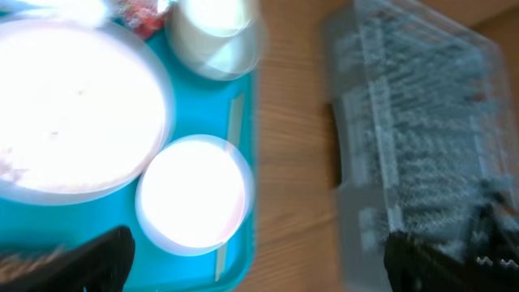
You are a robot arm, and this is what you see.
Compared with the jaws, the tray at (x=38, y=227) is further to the left in the image.
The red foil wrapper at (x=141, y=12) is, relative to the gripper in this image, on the left.
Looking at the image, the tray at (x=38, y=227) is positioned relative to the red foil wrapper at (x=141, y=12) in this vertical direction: down.
